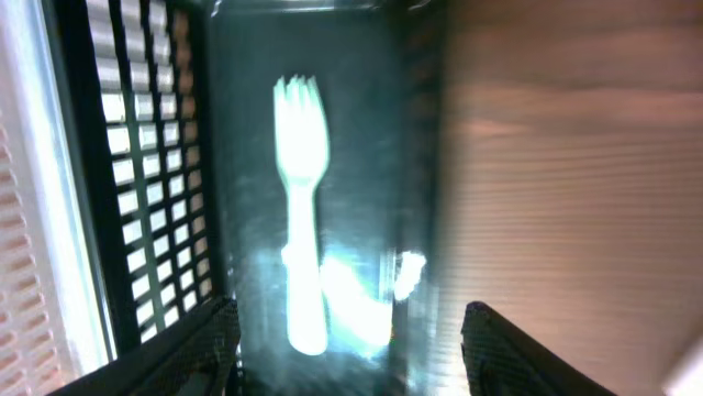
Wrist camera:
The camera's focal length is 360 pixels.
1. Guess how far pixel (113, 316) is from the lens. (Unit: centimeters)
approx. 14.0 cm
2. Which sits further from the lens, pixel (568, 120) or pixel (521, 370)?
pixel (568, 120)
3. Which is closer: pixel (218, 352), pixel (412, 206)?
pixel (218, 352)
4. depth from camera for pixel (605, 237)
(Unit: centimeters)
approx. 19.6 cm
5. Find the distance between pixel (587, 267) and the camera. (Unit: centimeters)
approx. 20.1 cm
